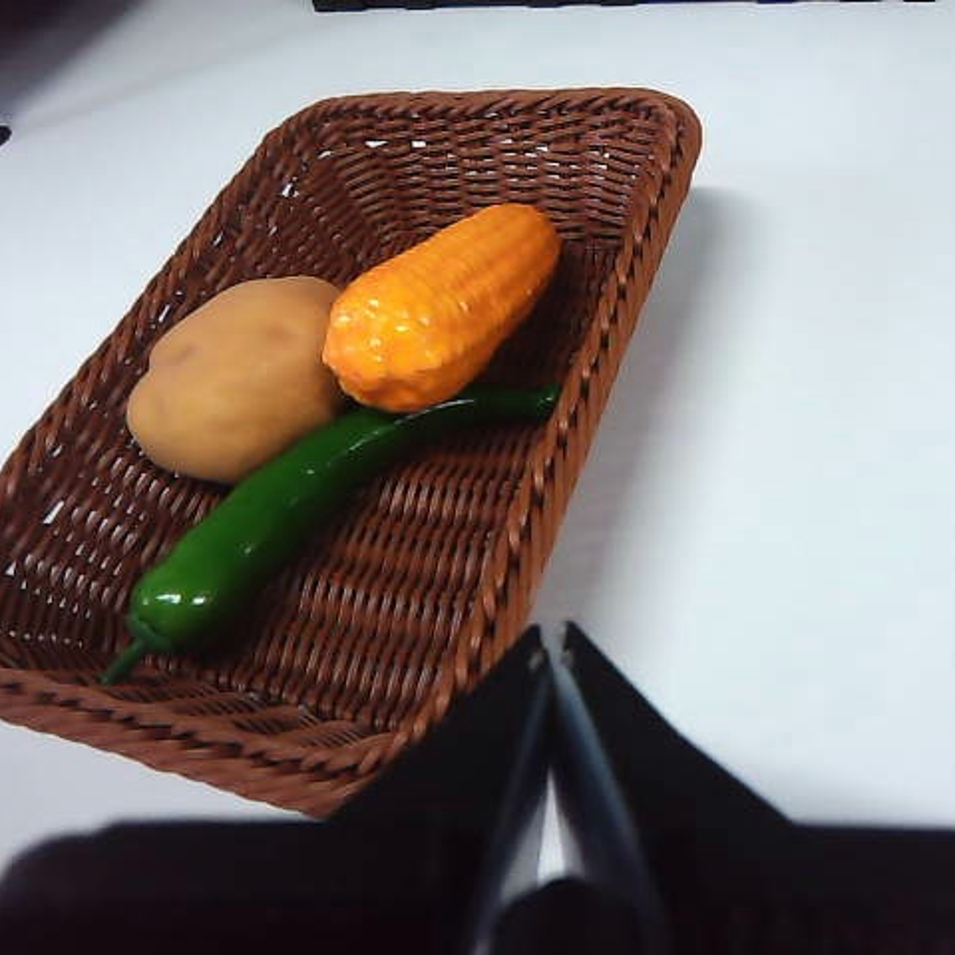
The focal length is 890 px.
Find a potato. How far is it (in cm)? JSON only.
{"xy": [233, 386], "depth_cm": 29.7}
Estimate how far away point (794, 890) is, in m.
0.053
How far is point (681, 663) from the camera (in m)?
0.281
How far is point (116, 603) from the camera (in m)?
0.306
